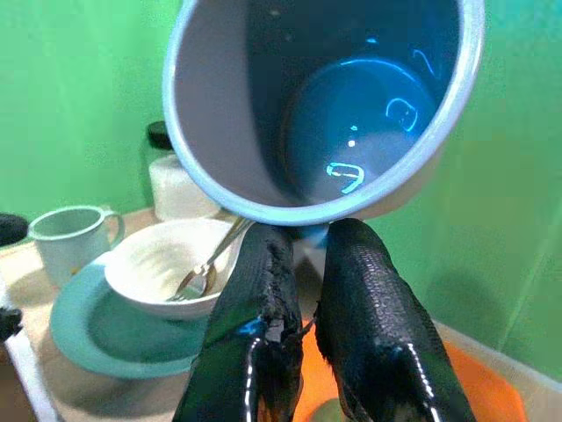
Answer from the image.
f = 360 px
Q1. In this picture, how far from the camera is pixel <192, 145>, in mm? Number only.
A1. 93

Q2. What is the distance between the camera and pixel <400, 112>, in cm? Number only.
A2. 12.4

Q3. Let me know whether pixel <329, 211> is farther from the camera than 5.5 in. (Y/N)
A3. N

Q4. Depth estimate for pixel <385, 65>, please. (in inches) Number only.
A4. 4.9

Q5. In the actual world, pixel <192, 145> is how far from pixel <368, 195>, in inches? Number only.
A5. 2.0

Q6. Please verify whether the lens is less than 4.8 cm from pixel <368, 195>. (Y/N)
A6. N

